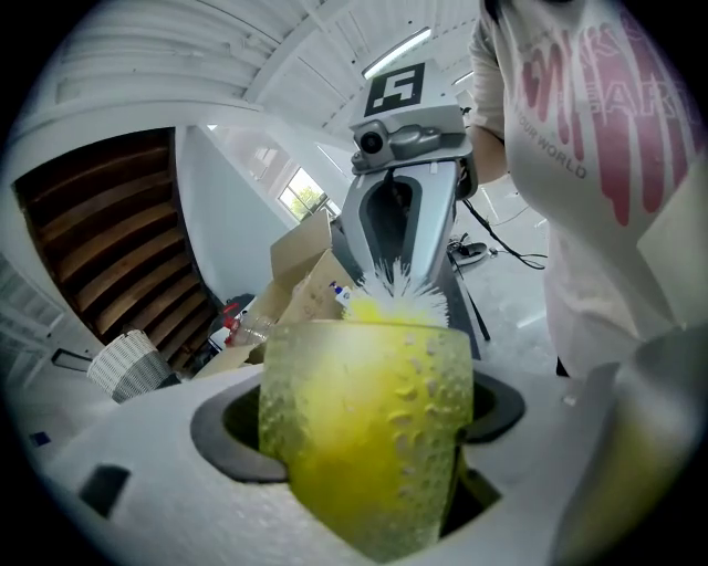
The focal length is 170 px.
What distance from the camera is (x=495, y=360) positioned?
681 millimetres

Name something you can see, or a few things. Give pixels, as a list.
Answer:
- yellow cup (366, 427)

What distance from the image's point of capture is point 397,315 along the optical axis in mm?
74
